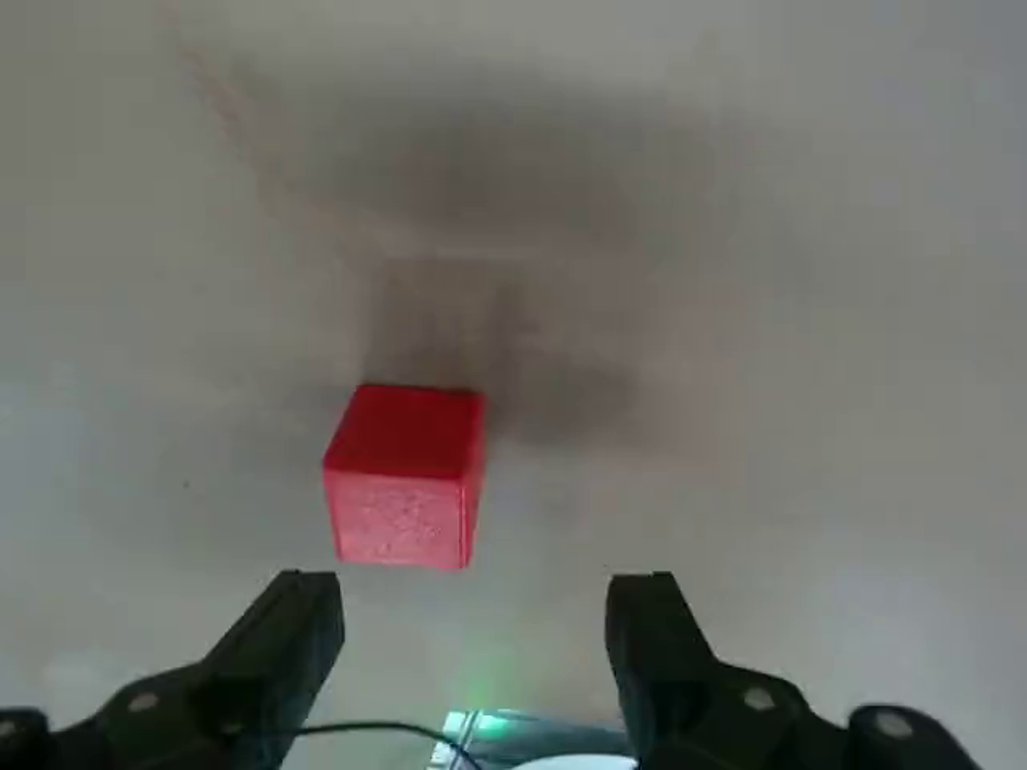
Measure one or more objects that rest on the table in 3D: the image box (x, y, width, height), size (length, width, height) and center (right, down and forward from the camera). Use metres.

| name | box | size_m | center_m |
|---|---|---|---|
| red cube | [323, 385, 162, 184] | [0.050, 0.043, 0.051] | [-0.036, 0.031, 0.231] |

